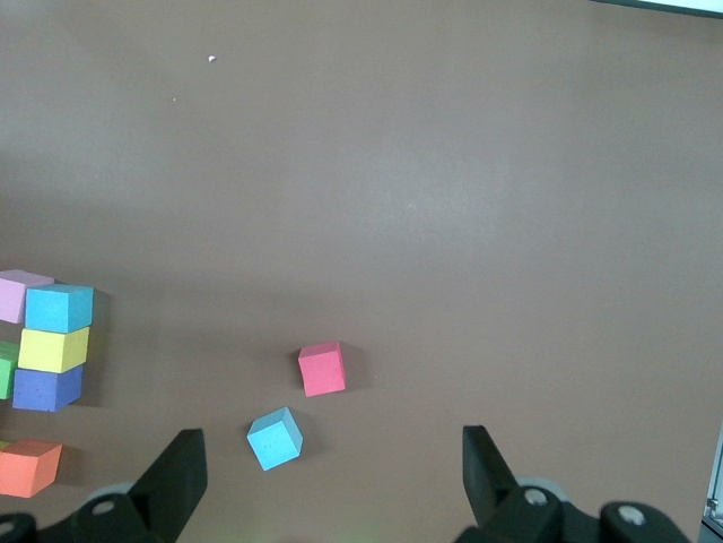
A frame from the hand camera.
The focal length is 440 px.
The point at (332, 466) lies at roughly 71.4 cm from the camera.
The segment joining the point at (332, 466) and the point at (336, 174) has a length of 46.9 cm.
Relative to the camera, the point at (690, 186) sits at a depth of 67.9 cm.
